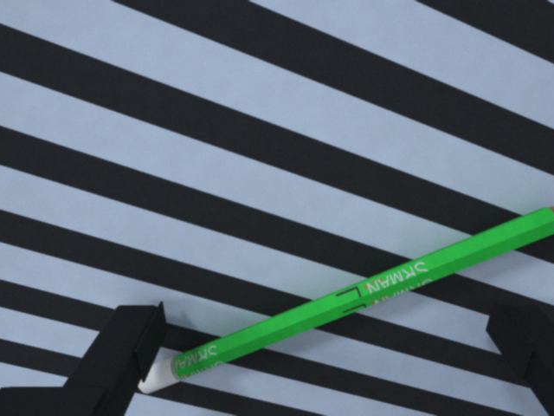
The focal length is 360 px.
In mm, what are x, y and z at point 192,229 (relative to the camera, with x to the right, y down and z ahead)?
(-24, 6, 105)

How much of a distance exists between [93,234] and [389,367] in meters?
0.106

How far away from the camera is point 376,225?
4.07 inches

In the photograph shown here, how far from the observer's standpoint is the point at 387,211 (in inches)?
4.00

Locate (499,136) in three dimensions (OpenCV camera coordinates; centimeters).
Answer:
(5.9, -1.9, 9.2)

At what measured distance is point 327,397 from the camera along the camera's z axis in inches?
5.18

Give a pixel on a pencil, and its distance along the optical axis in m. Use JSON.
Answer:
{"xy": [364, 293], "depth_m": 0.104}

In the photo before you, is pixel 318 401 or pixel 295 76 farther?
pixel 318 401

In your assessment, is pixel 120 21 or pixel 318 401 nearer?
pixel 120 21

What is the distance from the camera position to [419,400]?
0.132 m

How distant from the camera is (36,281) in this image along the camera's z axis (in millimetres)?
113

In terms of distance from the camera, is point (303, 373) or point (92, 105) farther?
point (303, 373)

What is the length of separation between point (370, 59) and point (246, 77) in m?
0.030

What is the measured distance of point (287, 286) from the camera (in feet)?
0.369

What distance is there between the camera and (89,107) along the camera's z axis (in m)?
0.092

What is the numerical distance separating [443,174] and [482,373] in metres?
0.080

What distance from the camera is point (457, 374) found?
12.6 cm

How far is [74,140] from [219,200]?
0.039 meters
